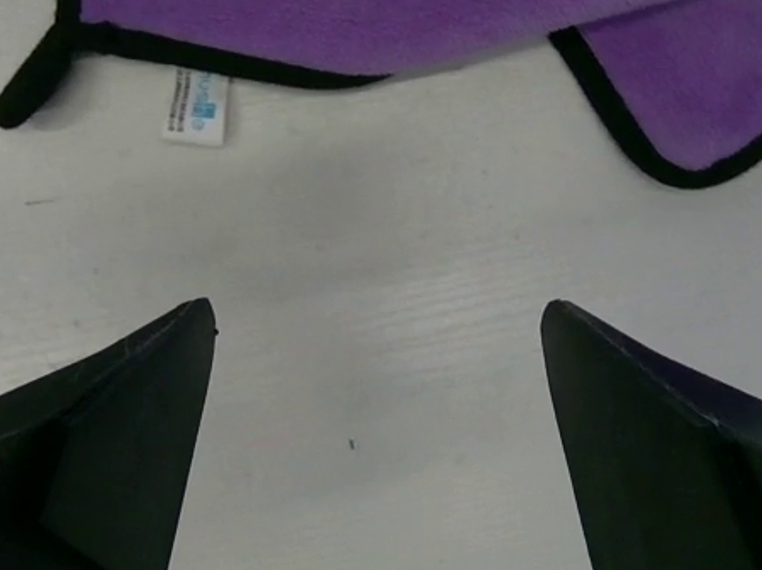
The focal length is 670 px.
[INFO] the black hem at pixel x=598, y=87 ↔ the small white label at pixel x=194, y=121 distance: 14 centimeters
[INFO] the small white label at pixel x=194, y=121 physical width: 2 centimeters
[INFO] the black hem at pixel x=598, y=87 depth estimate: 24 centimeters
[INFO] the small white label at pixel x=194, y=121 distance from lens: 23 centimeters
